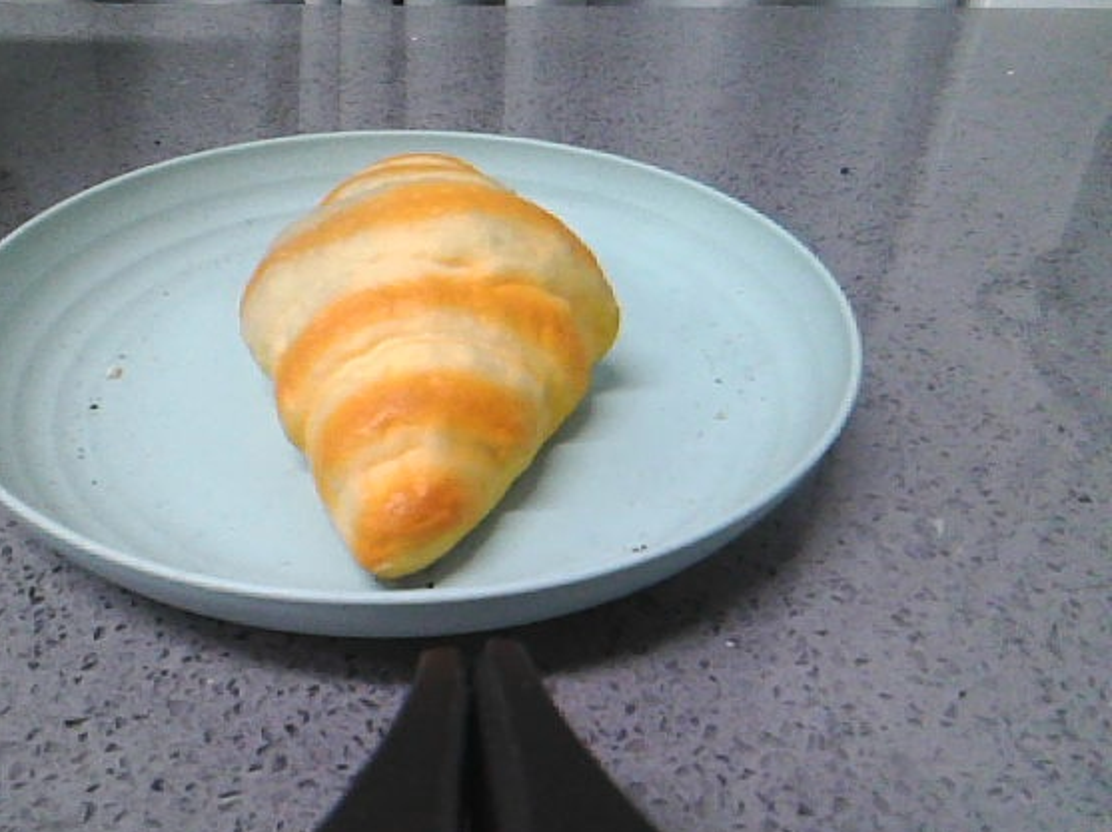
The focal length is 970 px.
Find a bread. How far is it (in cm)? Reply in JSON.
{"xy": [428, 350], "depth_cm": 19.3}
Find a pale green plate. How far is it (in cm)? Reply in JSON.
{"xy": [96, 396], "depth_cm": 23.7}
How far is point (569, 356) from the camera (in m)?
0.216
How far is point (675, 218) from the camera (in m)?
0.286
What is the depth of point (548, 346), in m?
0.210
